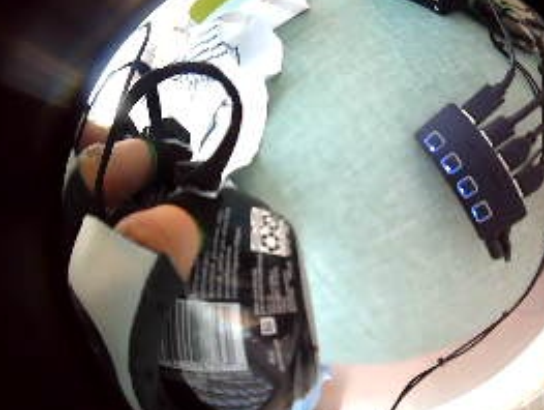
**Question:** camera to the point at [238, 162] distance pls
No need to be exact.
**Answer:** 170mm

**Question:** Compute the depth of the point at [416, 286] in camera coordinates. No need to be exact.
**Answer:** 100mm

**Question:** How much deeper does the point at [290, 88] sit in the image than the point at [422, 247]? No need to be exact.
**Answer:** 46mm

**Question:** Which of the point at [300, 65] and the point at [414, 243] is the camera farther from?
**Answer:** the point at [300, 65]

**Question:** Need depth of the point at [360, 241] from the camera. No need to be exact.
**Answer:** 127mm

